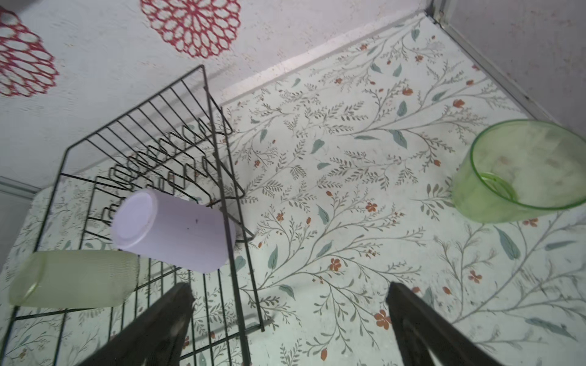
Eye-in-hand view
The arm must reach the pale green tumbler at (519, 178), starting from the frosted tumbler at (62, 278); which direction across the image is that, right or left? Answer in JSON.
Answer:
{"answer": "right"}
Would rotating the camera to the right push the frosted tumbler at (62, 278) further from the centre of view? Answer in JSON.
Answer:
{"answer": "yes"}
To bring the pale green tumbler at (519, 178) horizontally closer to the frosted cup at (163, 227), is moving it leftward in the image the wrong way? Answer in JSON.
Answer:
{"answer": "no"}
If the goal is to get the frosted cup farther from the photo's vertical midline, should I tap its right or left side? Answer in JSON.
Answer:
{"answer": "right"}
